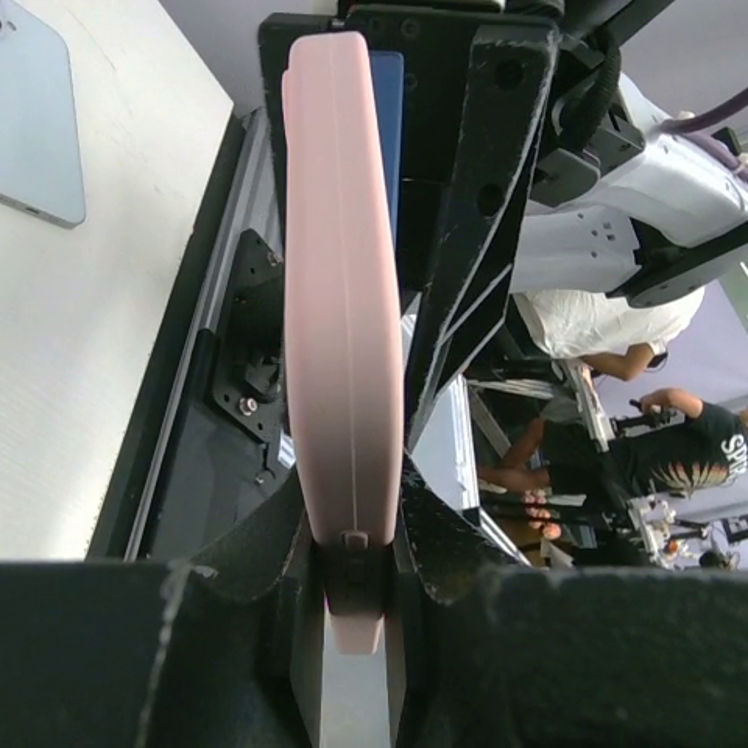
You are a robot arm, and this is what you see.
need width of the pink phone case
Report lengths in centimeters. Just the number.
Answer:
1.3
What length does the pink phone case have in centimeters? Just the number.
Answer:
10.4
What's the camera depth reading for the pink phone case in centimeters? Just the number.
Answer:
7.0
